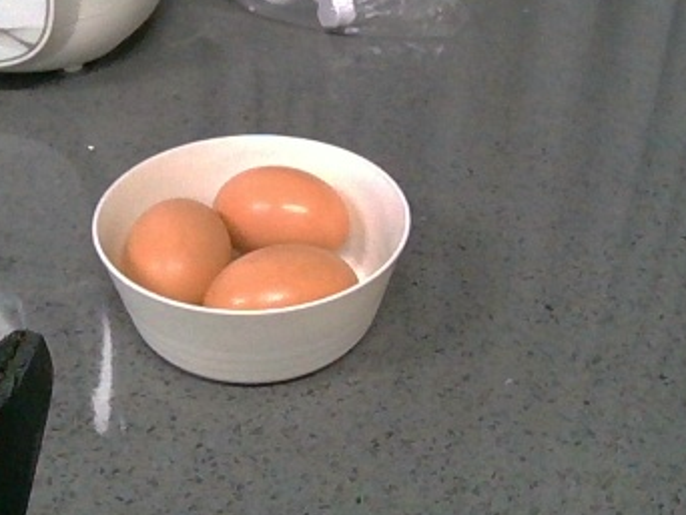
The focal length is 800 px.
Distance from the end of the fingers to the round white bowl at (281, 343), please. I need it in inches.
7 inches
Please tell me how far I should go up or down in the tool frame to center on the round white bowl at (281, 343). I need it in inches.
down 5 inches
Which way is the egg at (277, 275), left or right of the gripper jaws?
left
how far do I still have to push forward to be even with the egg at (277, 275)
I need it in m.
0.15 metres
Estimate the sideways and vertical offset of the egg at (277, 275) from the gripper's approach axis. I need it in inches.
left 1 inch, down 4 inches
